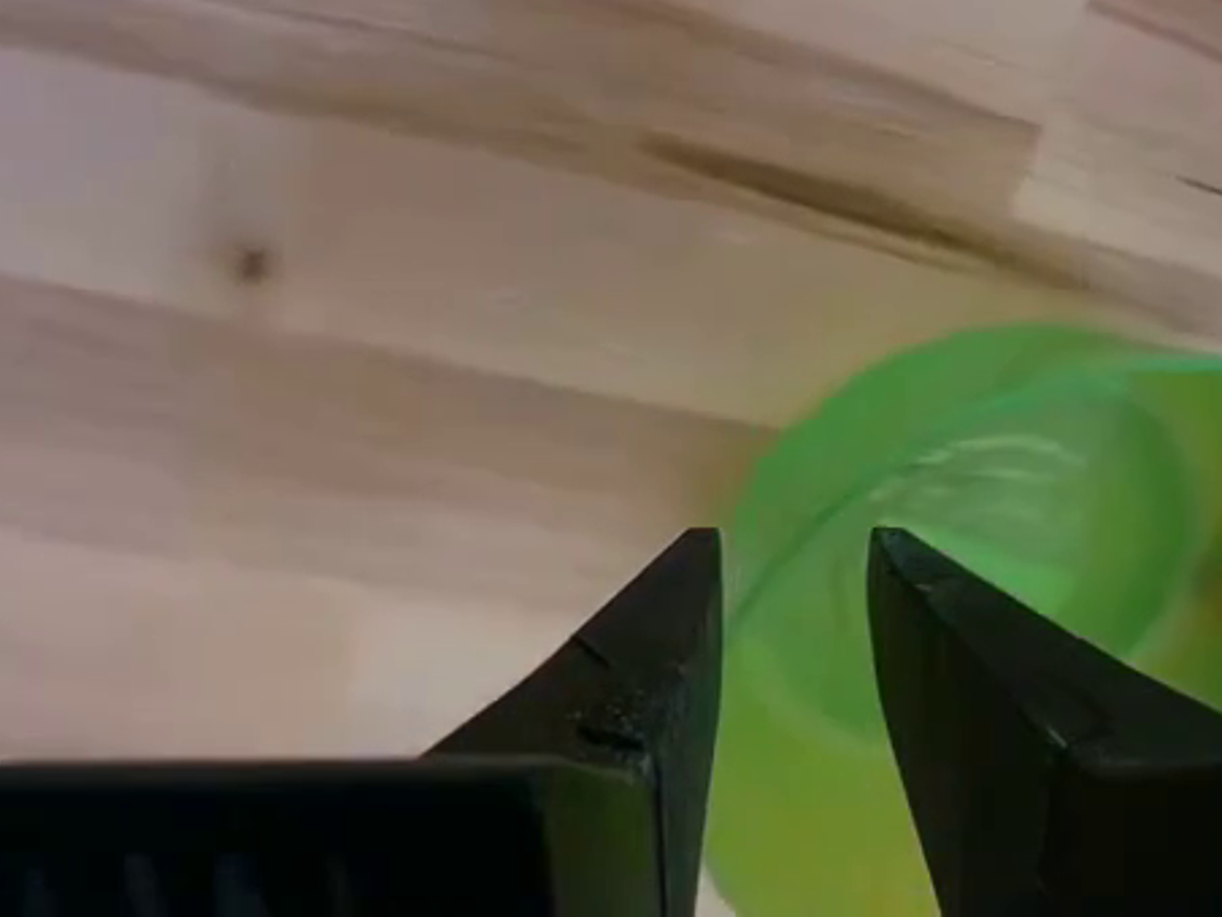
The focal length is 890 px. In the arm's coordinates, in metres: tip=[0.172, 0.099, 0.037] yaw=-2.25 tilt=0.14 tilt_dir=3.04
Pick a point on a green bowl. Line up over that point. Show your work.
Green bowl: at (1142, 566)
Where the gripper would land: (765, 403)
Gap right in the picture ≈ 0.068 m
Gap up in the picture ≈ -0.026 m
Picture right, in the arm's axes = (cos(yaw), sin(yaw)) = (cos(-2.25), sin(-2.25)) = (-0.628, -0.778)
Picture up, in the arm's axes = (-sin(yaw), cos(yaw)) = (0.778, -0.628)
Move = gap right × picture right + gap up × picture up = 0.068 × (-0.628, -0.778) + (-0.026) × (0.778, -0.628) = (-0.063, -0.037) m
Target = tip + move = (0.172, 0.099) + (-0.063, -0.037) = (0.109, 0.062) m
Distance to move = √((-0.063)² + (-0.037)²) = 0.073 m
Already lined up (within 0.02 m)? 0.073 ≥ 0.02, so no
